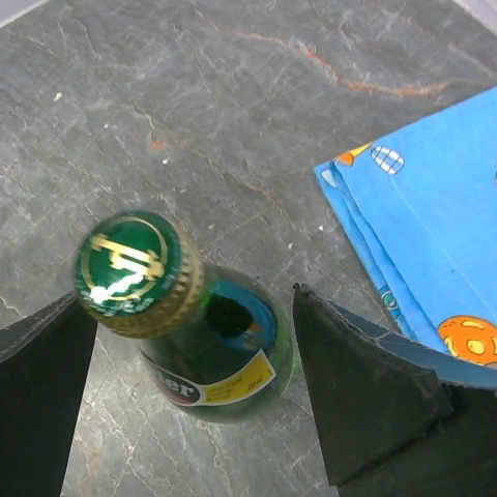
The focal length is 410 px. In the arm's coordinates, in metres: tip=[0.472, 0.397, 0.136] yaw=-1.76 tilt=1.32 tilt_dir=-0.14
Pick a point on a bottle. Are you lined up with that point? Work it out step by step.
Bottle: at (214, 347)
Spot straight below the gripper: (193, 295)
Error right in the picture ~ 0.009 m
Error up in the picture ~ -0.022 m
Picture right, in the arm's axes = (cos(yaw), sin(yaw)) = (cos(-1.76), sin(-1.76)) = (-0.188, -0.982)
Picture up, in the arm's axes = (-sin(yaw), cos(yaw)) = (0.982, -0.188)
Move = error right * picture right + error up * picture up = 0.009 * (-0.188, -0.982) + (-0.022) * (0.982, -0.188) = (-0.023, -0.005) m
Goal = tip + move = (0.472, 0.397) + (-0.023, -0.005) = (0.449, 0.392) m
Distance to move = sqrt((-0.023)**2 + (-0.005)**2) = 0.024 m
Lined up (within 0.02 m)? 0.024 >= 0.02, so no
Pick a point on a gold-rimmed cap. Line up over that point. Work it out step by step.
Gold-rimmed cap: at (138, 271)
Spot straight below the gripper: (193, 295)
Error right in the picture ~ 0.001 m
Error up in the picture ~ -0.017 m, ignoring height (the point only appears above the landing spot because of the viewpoint)
Picture right, in the arm's axes = (cos(yaw), sin(yaw)) = (cos(-1.76), sin(-1.76)) = (-0.188, -0.982)
Picture up, in the arm's axes = (-sin(yaw), cos(yaw)) = (0.982, -0.188)
Move = error right * picture right + error up * picture up = 0.001 * (-0.188, -0.982) + (-0.017) * (0.982, -0.188) = (-0.017, 0.002) m
Goal = tip + move = (0.472, 0.397) + (-0.017, 0.002) = (0.455, 0.399) m
Distance to move = sqrt((-0.017)**2 + 0.002**2) = 0.017 m
Lined up before the move (within 0.02 m)? 0.017 < 0.02, so yes
